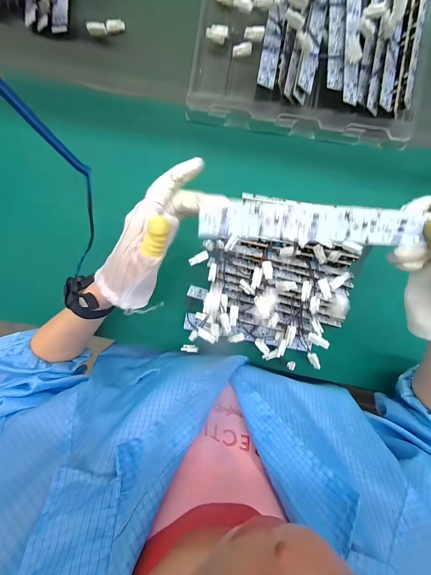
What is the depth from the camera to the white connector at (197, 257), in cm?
32.8
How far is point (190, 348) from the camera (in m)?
0.382
